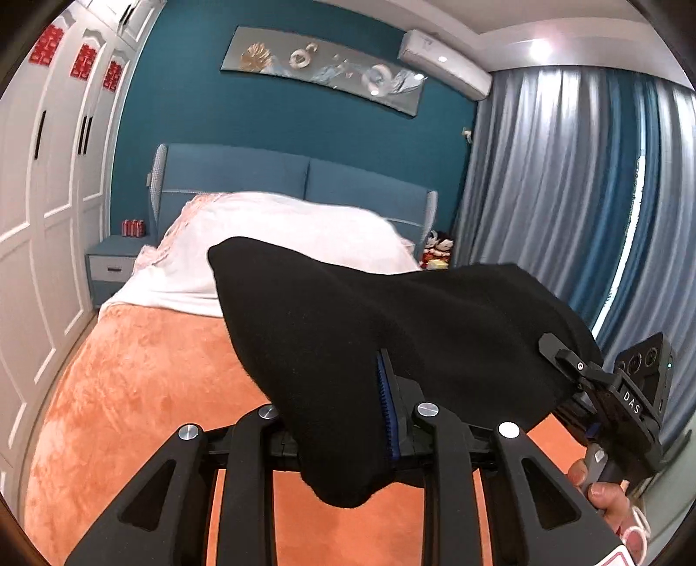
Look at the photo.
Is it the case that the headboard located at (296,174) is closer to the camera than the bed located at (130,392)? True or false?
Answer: False.
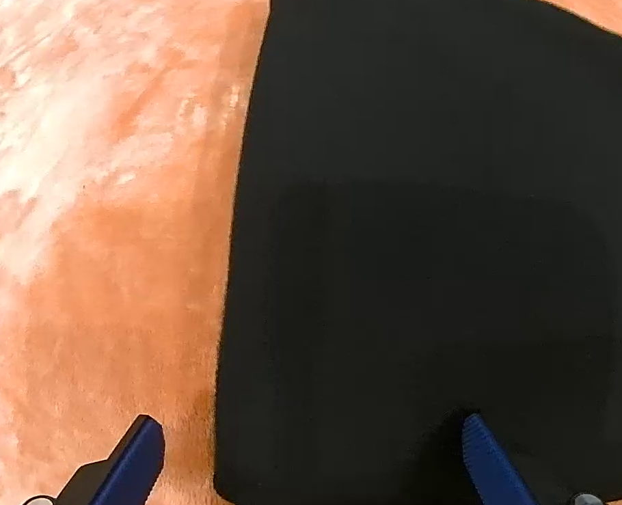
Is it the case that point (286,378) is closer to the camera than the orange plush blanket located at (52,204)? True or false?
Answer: True.
